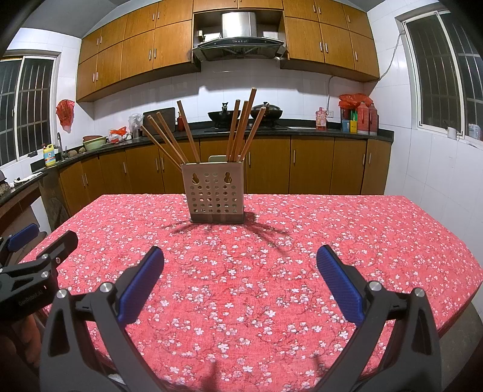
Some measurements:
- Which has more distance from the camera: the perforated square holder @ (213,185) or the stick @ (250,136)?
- The perforated square holder
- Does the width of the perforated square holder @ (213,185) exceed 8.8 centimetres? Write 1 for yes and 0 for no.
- 1
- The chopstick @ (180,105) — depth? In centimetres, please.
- 29.4 centimetres
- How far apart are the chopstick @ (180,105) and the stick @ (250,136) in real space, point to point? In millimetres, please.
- 143 millimetres
